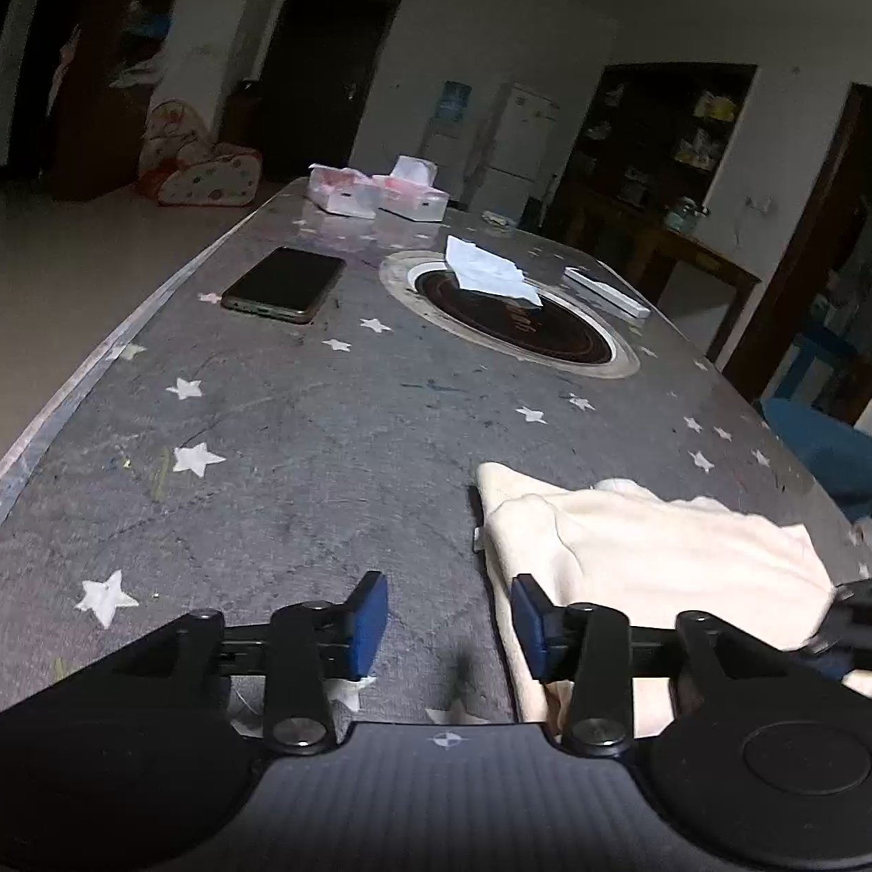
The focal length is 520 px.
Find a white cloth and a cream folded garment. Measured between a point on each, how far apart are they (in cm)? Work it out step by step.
White cloth: pixel (490, 270), depth ≈ 66.2 cm
Cream folded garment: pixel (646, 562), depth ≈ 25.2 cm
Difference in the image plane ≈ 31.3 cm
Depth difference = 66.2 - 25.2 = 41.0 cm
Straight-line distance = √(difference in the image plane² + depth difference²) = √(31.3² + 41.0²) = 51.6 cm
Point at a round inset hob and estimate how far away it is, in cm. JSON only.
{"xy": [515, 318], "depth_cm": 56.3}
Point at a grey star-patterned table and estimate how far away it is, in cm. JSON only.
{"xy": [307, 444], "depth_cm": 27.1}
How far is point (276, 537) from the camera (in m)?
0.214
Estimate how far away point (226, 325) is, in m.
0.349
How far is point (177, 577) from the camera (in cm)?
18.0
